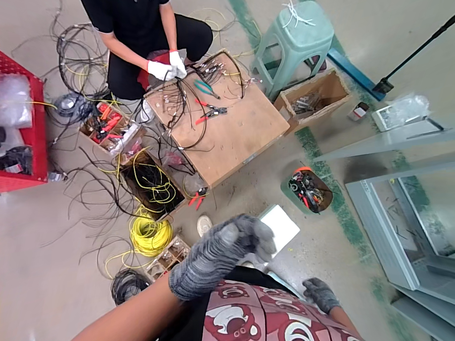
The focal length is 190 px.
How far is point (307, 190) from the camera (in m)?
1.307
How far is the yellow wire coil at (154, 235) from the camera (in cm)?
122.6
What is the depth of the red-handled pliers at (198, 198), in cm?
132.1
